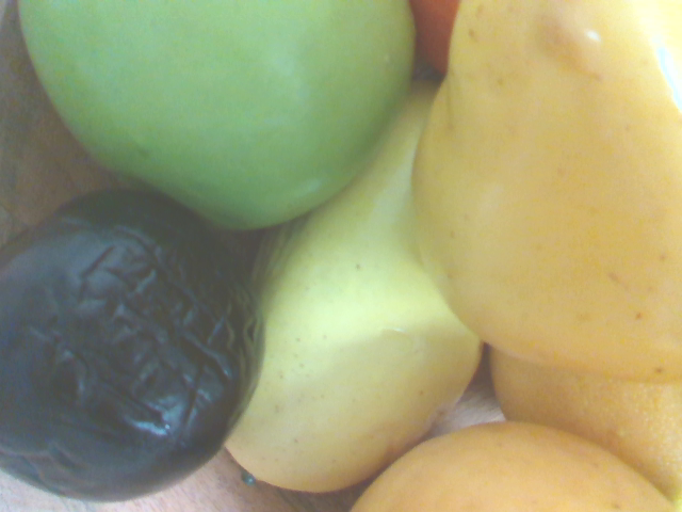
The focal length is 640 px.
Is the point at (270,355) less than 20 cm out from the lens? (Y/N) Y
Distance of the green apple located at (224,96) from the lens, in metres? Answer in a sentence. Along the camera's viewing axis, the green apple located at (224,96) is 0.132 m out.
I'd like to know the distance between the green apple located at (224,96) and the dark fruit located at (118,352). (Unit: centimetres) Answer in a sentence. The Euclidean distance from the green apple located at (224,96) to the dark fruit located at (118,352) measures 5.6 cm.
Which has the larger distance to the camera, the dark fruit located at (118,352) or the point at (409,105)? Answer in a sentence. Comparing how far the dark fruit located at (118,352) and the point at (409,105) are from the camera, the farther is the point at (409,105).
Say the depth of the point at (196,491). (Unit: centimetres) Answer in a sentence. The distance from the camera to the point at (196,491) is 20.0 cm.
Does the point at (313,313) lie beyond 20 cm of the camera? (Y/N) N
